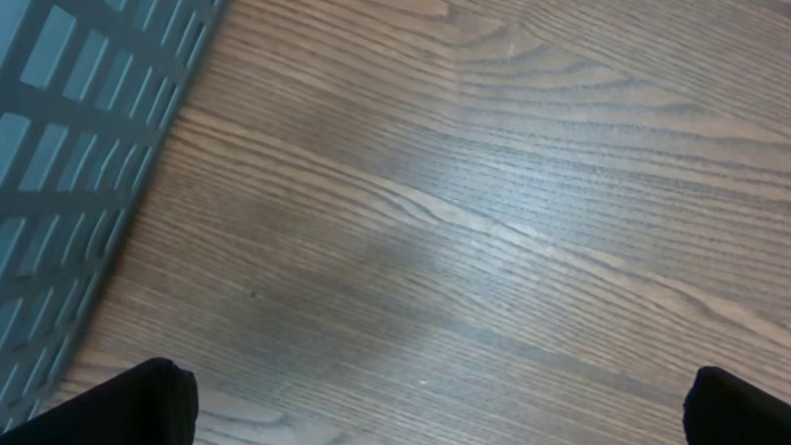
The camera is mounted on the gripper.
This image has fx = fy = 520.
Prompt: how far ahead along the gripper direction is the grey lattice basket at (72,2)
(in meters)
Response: Approximately 0.108 m.

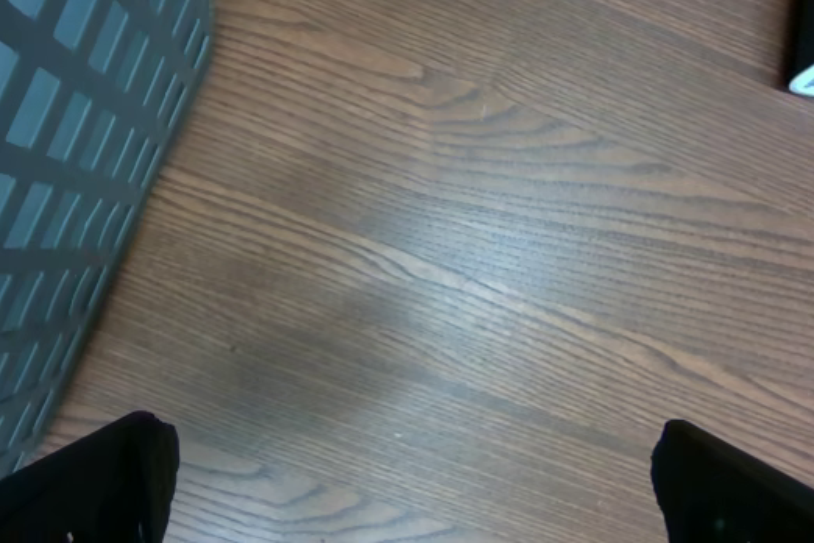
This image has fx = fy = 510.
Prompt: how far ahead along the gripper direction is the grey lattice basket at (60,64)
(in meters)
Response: Approximately 0.110 m.

